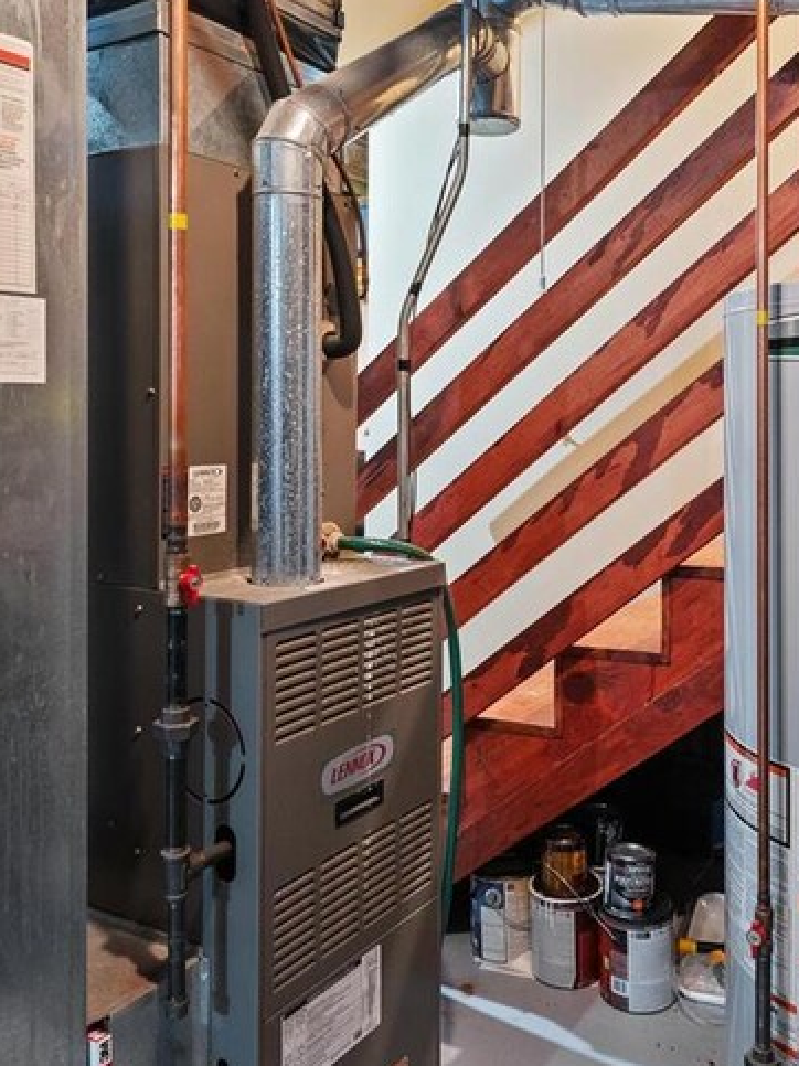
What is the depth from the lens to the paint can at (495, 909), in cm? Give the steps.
Edge pixels: (499, 864), (499, 969)
Physical span across the line of sight: about 28.0 cm
Apparent span = 969 - 864 = 105 px
Focal length: about 1020 px
Distance from the camera = focal length * physical span / apparent span = 1020 * 28.0 / 105 = 272.0 cm
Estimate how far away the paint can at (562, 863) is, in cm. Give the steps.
Edge pixels: (562, 828), (562, 899)
Physical span across the line of sight: about 18.4 cm
Apparent span = 899 - 828 = 71 px
Distance from the camera = focal length * physical span / apparent span = 1020 * 18.4 / 71 = 264.3 cm
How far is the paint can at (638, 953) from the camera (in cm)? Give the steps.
Edge pixels: (650, 904), (650, 1015)
Physical span across the line of sight: about 26.9 cm
Apparent span = 1015 - 904 = 111 px
Distance from the camera = focal length * physical span / apparent span = 1020 * 26.9 / 111 = 247.2 cm
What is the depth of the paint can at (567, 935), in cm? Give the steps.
Edge pixels: (565, 895), (566, 991)
Physical span across the line of sight: about 24.5 cm
Apparent span = sqrt((566 - 565)^2 + (991 - 895)^2) = 96 px
Distance from the camera = focal length * physical span / apparent span = 1020 * 24.5 / 96 = 260.3 cm
